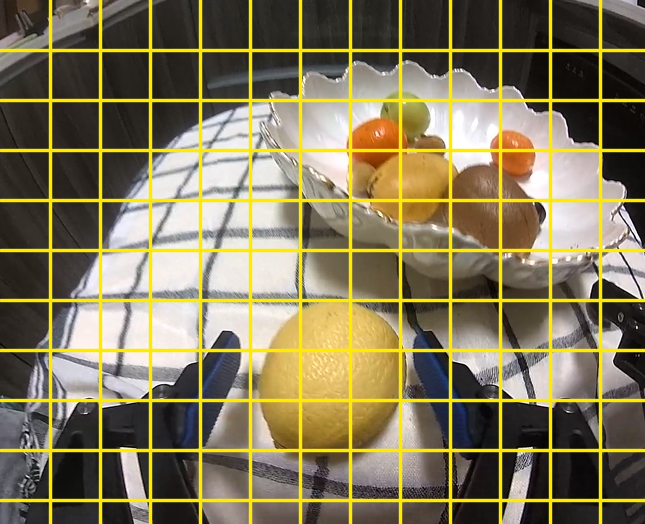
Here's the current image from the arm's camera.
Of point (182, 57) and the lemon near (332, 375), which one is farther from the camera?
point (182, 57)

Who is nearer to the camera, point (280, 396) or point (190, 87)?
point (280, 396)

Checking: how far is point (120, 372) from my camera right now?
13.2cm

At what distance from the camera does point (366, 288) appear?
16.7cm

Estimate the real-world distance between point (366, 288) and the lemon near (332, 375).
8.5cm

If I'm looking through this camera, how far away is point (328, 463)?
10.4cm

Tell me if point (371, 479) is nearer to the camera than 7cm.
nope

